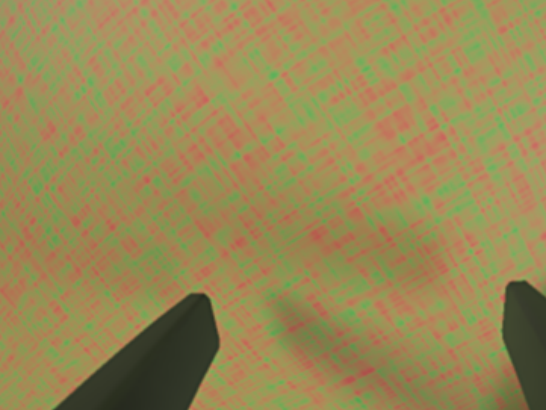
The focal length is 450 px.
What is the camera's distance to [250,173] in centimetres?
12.5

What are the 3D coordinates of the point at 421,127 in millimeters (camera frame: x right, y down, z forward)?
(38, -21, 111)

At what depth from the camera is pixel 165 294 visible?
0.470ft

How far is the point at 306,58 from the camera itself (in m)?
0.11

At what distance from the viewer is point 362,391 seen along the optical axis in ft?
0.46

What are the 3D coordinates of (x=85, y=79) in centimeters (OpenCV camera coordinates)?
(-5.8, -3.8, 12.6)

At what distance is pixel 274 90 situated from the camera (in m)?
0.12

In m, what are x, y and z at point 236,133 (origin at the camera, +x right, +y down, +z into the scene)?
(-0.010, -0.019, 0.122)

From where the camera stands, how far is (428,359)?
13.3 centimetres

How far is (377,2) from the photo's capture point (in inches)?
4.08

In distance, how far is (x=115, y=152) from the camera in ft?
0.43

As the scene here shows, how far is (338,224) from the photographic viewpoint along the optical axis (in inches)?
4.89
